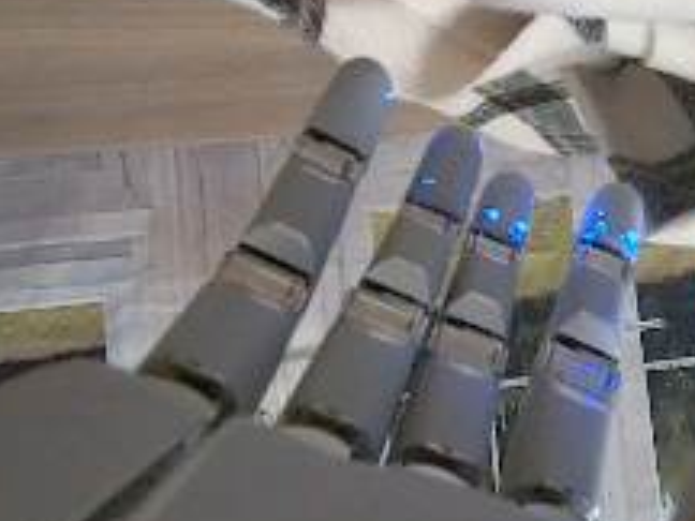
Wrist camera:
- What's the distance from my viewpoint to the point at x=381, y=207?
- The depth is 20.9 inches.
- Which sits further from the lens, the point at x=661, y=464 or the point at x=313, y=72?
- The point at x=661, y=464, I'd say.
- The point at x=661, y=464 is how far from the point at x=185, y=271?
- They're about 14.6 inches apart.
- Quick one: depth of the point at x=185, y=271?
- That's 21.5 inches.
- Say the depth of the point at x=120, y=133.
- It's about 19.6 inches away.
